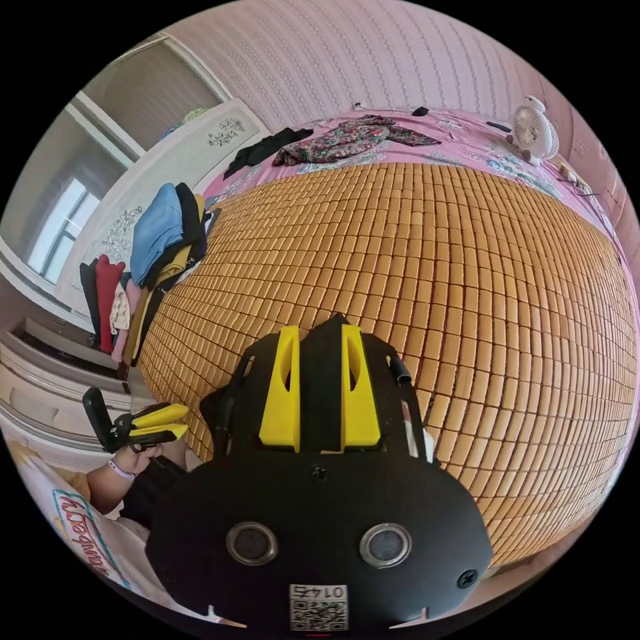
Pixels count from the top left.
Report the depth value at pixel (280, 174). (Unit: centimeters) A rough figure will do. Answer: 53 cm
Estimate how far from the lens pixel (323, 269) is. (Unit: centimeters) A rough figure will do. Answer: 30 cm
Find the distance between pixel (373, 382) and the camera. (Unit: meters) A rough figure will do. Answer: 0.08 m
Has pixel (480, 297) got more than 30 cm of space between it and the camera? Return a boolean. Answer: false
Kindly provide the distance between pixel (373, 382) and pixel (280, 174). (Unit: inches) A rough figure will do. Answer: 29 in
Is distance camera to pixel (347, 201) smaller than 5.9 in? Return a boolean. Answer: false
